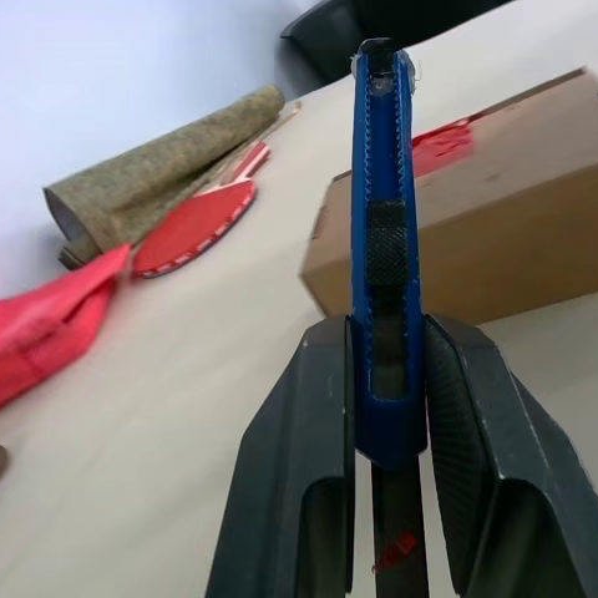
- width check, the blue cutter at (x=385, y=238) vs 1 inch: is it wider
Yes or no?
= No.
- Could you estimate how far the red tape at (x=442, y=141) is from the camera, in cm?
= 26
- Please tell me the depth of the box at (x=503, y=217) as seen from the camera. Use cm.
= 19
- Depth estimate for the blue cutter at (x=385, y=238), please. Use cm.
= 10
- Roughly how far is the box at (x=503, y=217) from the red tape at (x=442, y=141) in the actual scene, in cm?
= 9
